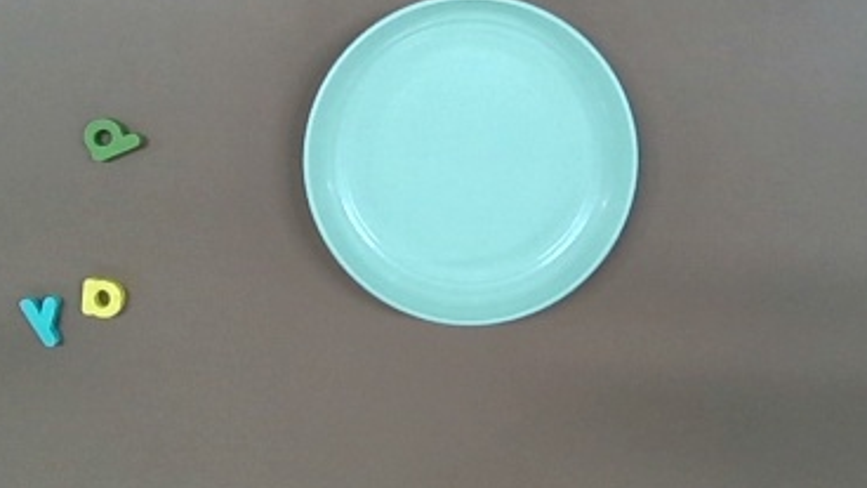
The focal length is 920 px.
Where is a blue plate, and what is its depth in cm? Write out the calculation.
Location: (472, 128)
Edge pixels: (323, 85), (618, 233)
Apparent size = √((618 − 323)² + (233 − 85)²) = 330 px
Physical size ≈ 19.7 cm
Depth = focal length × physical size / apparent size = 920 × 19.7 / 330 = 54.9 cm
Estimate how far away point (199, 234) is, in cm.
57.5
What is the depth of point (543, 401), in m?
0.589
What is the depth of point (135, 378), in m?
0.592
